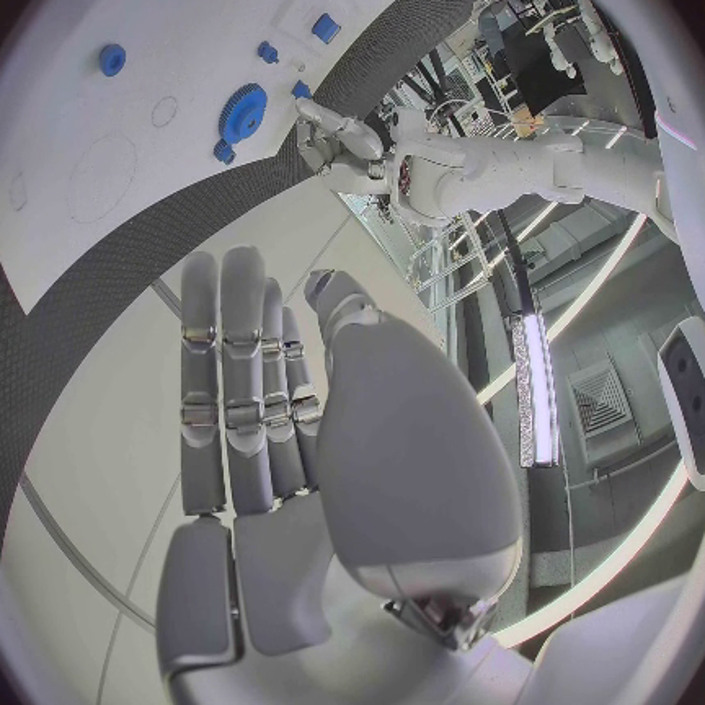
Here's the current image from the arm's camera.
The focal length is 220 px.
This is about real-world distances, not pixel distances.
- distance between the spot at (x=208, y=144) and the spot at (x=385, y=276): 145.5 centimetres
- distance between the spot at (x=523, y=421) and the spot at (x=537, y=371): 12.6 centimetres
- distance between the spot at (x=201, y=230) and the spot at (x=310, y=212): 115.1 centimetres
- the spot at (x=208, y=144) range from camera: 17.1 centimetres
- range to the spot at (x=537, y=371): 50.8 centimetres
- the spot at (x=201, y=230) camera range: 31.1 centimetres
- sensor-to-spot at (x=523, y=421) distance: 50.1 centimetres
